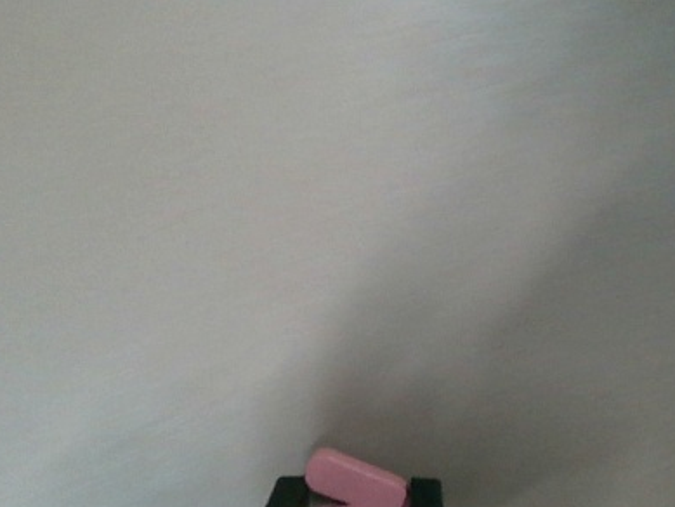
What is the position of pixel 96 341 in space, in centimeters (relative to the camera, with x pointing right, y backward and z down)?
(-5.9, -17.0, 2.2)

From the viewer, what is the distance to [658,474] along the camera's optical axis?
153 millimetres

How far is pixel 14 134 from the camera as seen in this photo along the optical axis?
6.79 inches

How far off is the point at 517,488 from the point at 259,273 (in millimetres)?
82

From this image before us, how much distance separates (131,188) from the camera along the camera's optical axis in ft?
0.555

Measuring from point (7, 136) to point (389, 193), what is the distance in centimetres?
9.4

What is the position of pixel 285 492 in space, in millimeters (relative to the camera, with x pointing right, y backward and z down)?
(-12, -151, 54)

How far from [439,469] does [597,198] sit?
0.075 metres

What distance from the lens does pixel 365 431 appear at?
162 millimetres

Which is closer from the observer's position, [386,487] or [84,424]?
[386,487]

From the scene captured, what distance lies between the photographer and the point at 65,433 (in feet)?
0.559

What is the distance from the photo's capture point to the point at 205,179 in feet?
0.548

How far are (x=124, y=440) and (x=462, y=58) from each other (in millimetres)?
124

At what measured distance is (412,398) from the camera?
161 millimetres

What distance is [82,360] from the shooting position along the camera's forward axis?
17.0cm

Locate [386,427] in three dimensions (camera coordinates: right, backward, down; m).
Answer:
(0.012, -0.161, 0.042)

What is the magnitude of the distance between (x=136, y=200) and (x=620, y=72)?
0.120 m

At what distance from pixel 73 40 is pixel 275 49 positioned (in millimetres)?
49

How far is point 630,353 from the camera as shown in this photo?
0.155 meters

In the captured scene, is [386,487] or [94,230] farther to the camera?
[94,230]
